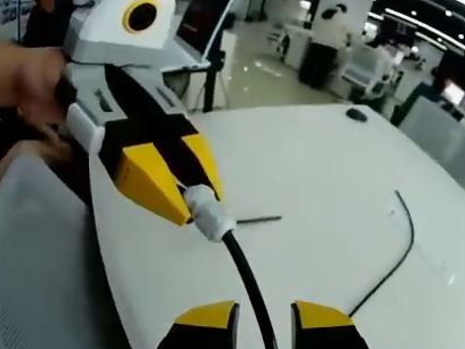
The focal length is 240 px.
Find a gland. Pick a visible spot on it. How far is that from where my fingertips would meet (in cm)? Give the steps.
Where the fingertips would meet: pixel (262, 297), depth ≈ 12.5 cm
Gland: pixel (205, 212), depth ≈ 11.8 cm
Ahead = object depth - fingertip depth = 11.8 - 12.5 = -0.7 cm
Right of the fingertips ≈ -2.9 cm
Down from the fingertips ≈ -4.9 cm
Distance = √(ahead² + right² + down²) = √((-0.7)² + (-2.9)² + (-4.9)²) = 5.7 cm
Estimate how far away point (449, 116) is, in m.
0.822
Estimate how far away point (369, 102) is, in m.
2.902
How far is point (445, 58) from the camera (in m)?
2.076
